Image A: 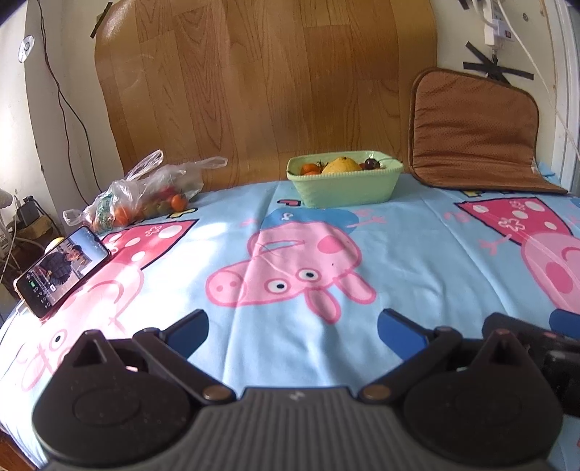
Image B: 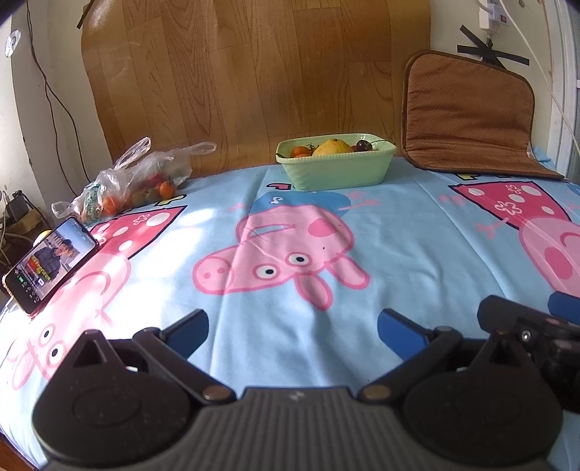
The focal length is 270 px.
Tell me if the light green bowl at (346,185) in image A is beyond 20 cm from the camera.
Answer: Yes.
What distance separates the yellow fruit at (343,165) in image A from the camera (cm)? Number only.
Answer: 36.5
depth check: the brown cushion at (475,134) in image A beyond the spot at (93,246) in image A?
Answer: Yes.
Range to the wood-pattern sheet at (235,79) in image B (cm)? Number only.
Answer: 43.9
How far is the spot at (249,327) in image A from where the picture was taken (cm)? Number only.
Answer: 20.1
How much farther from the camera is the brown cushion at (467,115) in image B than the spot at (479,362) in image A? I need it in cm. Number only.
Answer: 37.3
